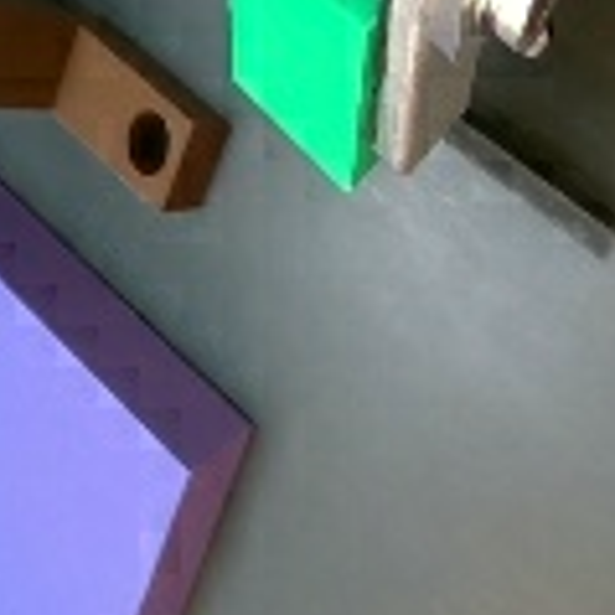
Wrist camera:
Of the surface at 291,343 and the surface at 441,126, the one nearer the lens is the surface at 441,126.
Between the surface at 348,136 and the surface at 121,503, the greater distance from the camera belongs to the surface at 121,503.
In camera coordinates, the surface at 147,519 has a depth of 29.6 cm.
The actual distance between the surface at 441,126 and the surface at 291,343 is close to 19.1 cm.
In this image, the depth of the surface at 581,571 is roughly 29.2 cm.
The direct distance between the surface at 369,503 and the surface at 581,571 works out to 7.8 cm.
